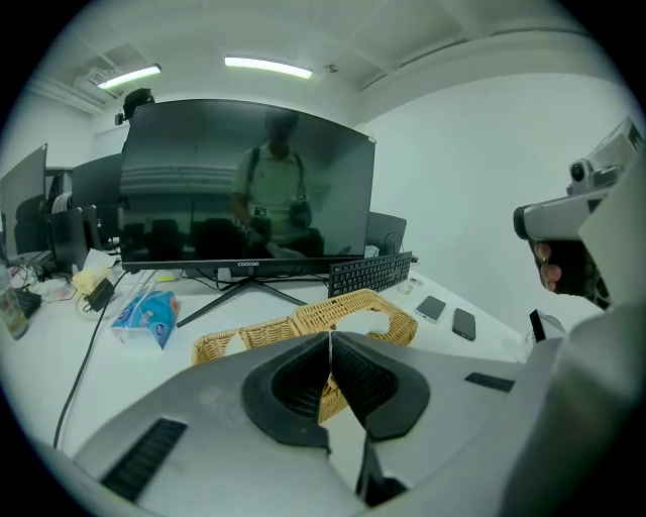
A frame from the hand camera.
<question>What's nearer the camera in this picture, the point at column 254, row 281 or the point at column 185, row 239?</question>
<answer>the point at column 185, row 239</answer>
<question>From where this photo was taken, how far away is the point at column 300, row 299?</question>
<answer>roughly 40.2 centimeters</answer>
<question>Find the distance between the monitor at pixel column 243, row 188 and the camera.</question>
<answer>roughly 26.6 centimeters</answer>
